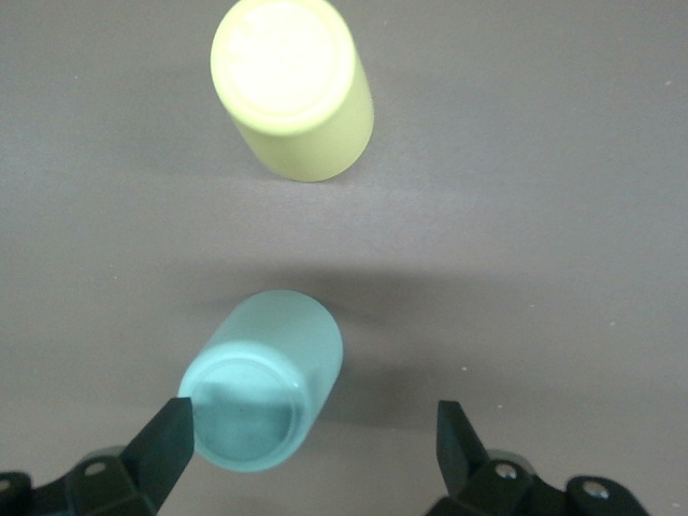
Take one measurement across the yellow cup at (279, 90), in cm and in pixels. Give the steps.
Actual span: about 5.6 cm
Endpoints: (226, 108), (360, 64)
Apparent span = sqrt((360 - 226)^2 + (108 - 64)^2) = 141 px
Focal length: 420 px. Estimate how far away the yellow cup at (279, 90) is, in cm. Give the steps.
Distance = focal length * actual span / apparent span = 420 * 5.6 / 141 = 16.7 cm
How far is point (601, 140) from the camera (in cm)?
23.5
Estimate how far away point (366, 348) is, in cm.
24.8
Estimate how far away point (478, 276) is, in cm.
24.3
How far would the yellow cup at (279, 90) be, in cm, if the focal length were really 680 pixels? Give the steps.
Distance = focal length * actual span / apparent span = 680 * 5.6 / 141 = 27.0 cm
